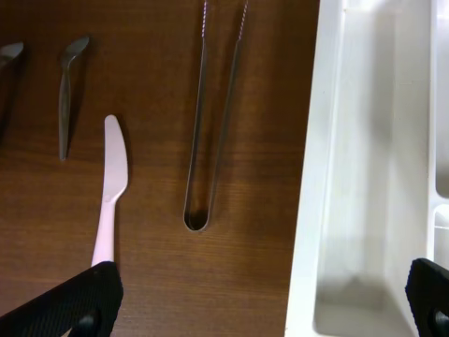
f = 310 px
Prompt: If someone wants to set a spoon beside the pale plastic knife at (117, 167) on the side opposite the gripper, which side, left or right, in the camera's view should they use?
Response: Left

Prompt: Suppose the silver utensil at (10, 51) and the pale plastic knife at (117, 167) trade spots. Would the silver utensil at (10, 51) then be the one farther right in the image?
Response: Yes

